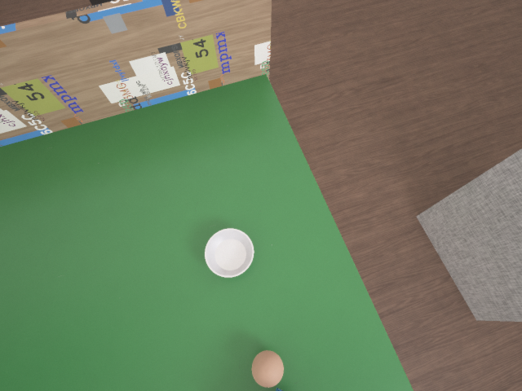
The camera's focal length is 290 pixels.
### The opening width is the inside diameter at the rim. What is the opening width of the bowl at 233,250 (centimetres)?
9

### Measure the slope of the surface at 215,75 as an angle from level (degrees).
90

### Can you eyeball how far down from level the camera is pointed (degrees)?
68

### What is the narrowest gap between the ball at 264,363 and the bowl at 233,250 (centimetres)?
14

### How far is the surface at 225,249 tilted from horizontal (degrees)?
0

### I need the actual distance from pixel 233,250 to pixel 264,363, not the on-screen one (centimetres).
22

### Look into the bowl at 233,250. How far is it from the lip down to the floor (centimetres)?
2

